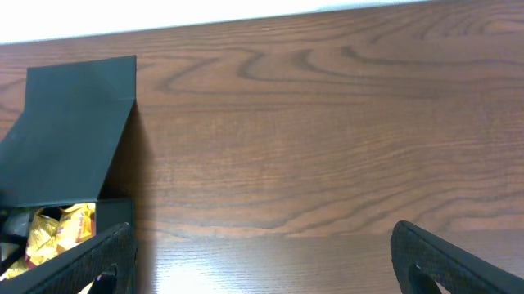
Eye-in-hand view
Q: Would a small move of the gripper to the camera's left take it farther from the yellow packets @ (60, 229)?
A: No.
Q: From the camera's view, to sweep the lid @ (74, 130) away from the gripper, do you sweep to the left?
A: Yes.
Q: Scrolling through this picture from its upper end, which of the yellow packets @ (60, 229) or the lid @ (74, 130) do you come across first?
A: The lid.
Q: Suppose the wrist-camera picture is spun 180 degrees. Of the lid @ (74, 130) or the yellow packets @ (60, 229), which ends up closer to the image's top?
A: The yellow packets.
